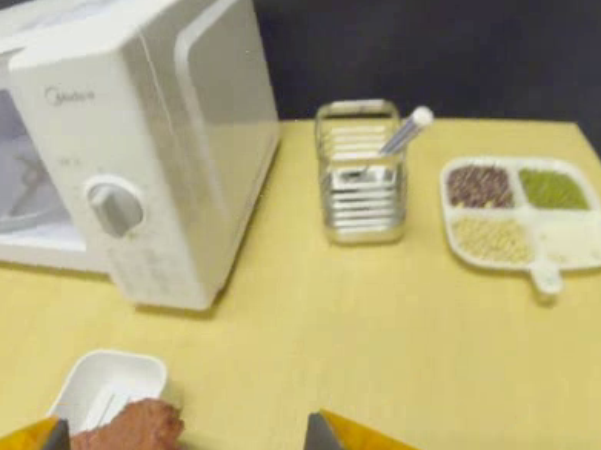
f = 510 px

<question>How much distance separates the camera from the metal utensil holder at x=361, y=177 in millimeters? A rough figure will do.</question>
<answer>469 mm</answer>
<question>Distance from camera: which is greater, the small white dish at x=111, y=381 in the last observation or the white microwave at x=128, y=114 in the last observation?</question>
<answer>the small white dish</answer>
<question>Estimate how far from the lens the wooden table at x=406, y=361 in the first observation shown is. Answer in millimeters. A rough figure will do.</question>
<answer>337 mm</answer>
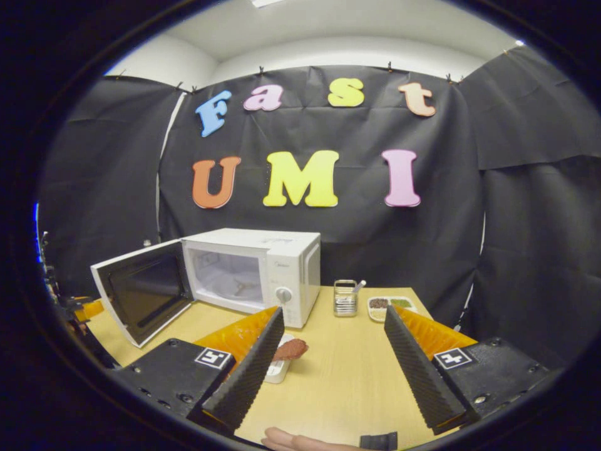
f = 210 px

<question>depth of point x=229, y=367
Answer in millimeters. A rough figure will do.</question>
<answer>64 mm</answer>
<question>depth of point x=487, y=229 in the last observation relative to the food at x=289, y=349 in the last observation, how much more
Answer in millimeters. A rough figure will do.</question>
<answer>295 mm</answer>
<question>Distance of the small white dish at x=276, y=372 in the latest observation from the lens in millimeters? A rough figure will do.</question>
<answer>277 mm</answer>
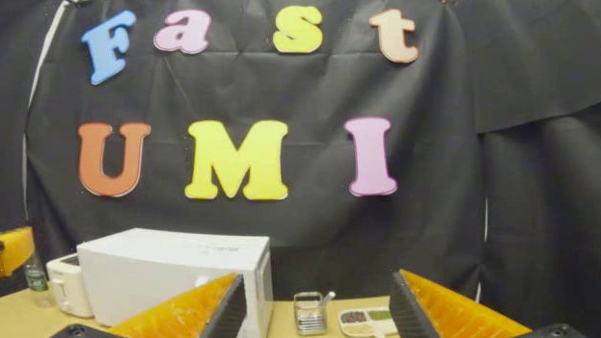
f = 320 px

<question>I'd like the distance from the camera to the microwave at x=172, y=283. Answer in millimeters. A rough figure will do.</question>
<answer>553 mm</answer>
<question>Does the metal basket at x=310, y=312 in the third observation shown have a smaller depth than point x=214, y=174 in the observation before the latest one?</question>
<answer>yes</answer>
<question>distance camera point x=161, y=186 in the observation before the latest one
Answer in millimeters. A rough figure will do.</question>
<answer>974 mm</answer>
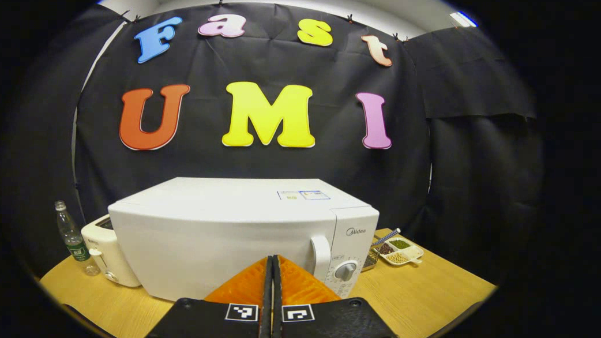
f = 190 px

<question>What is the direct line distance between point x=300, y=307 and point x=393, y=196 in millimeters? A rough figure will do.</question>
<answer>837 mm</answer>
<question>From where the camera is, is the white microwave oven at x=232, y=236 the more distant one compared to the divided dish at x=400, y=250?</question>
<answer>no</answer>
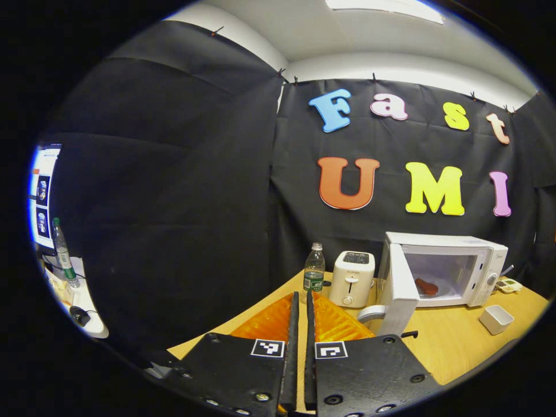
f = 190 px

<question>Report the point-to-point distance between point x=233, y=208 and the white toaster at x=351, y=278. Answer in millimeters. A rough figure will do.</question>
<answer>582 mm</answer>
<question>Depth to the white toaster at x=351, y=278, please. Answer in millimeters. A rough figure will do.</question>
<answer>431 mm</answer>
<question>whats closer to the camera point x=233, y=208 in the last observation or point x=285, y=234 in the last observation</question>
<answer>point x=233, y=208 in the last observation</answer>
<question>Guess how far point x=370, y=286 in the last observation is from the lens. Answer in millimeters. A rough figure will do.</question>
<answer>423 mm</answer>
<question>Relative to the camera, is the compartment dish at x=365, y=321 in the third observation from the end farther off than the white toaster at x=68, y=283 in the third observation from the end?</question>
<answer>yes</answer>
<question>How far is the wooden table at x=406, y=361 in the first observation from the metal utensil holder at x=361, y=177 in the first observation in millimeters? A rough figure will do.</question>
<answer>208 mm</answer>
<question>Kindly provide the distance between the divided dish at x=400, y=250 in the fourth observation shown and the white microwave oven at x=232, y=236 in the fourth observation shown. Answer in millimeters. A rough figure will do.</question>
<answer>525 mm</answer>
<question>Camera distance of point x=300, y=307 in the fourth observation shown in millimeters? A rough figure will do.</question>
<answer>67 mm</answer>
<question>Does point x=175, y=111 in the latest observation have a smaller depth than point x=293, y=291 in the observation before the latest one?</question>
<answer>no</answer>
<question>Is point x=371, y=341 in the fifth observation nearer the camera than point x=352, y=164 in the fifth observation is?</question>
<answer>yes</answer>
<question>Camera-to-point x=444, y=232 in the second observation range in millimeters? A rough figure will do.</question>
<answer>735 mm</answer>
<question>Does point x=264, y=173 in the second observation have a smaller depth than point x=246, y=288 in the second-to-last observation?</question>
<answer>no</answer>
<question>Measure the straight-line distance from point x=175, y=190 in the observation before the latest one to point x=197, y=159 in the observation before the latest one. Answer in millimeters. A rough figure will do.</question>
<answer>311 mm</answer>
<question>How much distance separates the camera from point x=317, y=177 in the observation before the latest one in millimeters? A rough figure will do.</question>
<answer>673 mm</answer>
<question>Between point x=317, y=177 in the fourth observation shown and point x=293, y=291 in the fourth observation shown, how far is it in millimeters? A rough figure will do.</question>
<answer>591 mm</answer>
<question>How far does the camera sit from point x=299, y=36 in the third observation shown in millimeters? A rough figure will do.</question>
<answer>1103 mm</answer>
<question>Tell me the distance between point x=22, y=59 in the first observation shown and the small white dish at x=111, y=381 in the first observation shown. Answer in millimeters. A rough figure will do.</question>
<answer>250 mm</answer>
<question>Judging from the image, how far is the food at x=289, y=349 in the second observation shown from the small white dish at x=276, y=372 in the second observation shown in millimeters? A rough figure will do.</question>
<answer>63 mm</answer>
